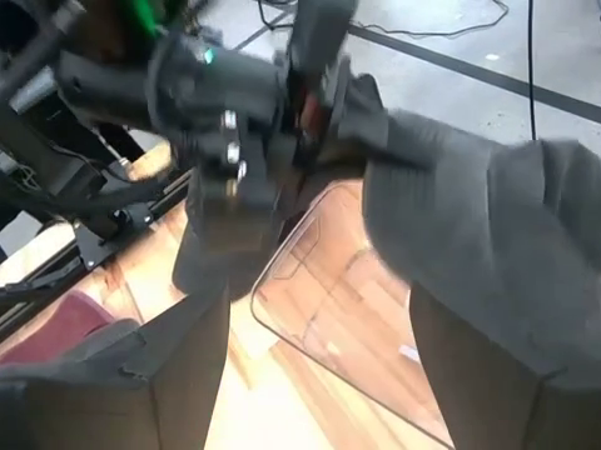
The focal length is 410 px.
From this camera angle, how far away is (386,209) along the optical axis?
239 mm

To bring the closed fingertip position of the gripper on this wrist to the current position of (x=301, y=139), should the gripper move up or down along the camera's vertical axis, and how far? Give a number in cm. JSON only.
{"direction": "up", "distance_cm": 6.3}

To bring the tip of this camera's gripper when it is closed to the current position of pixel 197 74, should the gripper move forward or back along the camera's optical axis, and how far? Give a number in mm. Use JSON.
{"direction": "forward", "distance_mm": 85}

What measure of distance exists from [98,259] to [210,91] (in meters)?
0.501

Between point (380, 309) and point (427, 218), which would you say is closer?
point (427, 218)

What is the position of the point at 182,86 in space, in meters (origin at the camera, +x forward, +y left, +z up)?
(0.193, 0.057, 0.066)

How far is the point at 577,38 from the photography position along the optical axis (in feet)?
5.665

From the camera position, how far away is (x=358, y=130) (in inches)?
8.39

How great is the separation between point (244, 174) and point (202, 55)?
0.070 meters

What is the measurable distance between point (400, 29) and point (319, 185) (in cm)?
228.3

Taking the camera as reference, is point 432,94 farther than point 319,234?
Yes

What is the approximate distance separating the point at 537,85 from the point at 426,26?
2.424 ft

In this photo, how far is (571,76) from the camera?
1.622 metres

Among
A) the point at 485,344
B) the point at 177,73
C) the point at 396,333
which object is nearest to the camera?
the point at 485,344

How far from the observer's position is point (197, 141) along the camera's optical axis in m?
0.184

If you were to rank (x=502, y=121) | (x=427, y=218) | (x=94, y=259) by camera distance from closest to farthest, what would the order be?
1. (x=427, y=218)
2. (x=94, y=259)
3. (x=502, y=121)

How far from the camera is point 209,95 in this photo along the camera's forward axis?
7.61 inches

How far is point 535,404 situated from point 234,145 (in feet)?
0.475

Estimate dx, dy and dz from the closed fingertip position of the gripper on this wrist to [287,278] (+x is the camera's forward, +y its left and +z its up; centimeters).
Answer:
(38.8, 2.3, -4.6)

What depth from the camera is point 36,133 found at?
49.7cm

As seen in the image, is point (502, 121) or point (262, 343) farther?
point (502, 121)

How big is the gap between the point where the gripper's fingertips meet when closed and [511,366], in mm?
51

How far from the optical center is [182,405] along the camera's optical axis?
6.9cm

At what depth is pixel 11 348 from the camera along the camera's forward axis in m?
0.575

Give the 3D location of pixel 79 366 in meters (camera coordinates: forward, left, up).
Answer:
(0.061, 0.034, -0.022)

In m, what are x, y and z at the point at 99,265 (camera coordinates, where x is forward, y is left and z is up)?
(0.606, 0.307, -0.062)

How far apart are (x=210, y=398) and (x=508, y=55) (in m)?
2.108
